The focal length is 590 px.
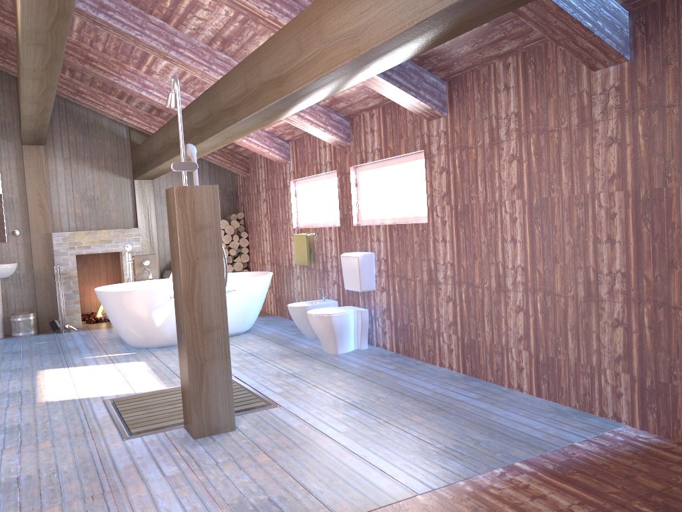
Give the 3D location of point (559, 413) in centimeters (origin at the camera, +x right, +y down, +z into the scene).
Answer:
(130, 94, 352)

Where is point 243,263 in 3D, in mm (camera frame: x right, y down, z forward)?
(-1468, 105, 8887)

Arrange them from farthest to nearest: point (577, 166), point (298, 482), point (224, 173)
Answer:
point (224, 173), point (577, 166), point (298, 482)

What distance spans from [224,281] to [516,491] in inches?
76.4

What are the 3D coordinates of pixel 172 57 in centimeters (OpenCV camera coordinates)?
(-144, -169, 504)

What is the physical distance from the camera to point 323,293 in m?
6.39

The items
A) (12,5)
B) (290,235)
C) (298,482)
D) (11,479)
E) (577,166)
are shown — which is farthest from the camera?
(290,235)

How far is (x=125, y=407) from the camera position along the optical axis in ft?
13.7

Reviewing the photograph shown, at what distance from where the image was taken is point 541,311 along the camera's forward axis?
375 centimetres

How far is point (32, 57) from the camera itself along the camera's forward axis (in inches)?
158

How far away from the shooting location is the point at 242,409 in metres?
3.95

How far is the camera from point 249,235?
28.7 ft

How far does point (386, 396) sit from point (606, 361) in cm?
144

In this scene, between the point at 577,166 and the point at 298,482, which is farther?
the point at 577,166

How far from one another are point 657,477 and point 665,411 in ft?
1.76

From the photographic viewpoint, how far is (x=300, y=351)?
18.5 ft

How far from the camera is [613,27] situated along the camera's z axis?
118 inches

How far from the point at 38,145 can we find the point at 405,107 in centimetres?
553

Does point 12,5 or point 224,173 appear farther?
point 224,173

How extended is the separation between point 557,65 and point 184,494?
309 centimetres

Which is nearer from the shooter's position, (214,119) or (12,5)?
(214,119)

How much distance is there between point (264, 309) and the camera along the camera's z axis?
8.42m

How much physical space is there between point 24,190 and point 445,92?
6.03 meters
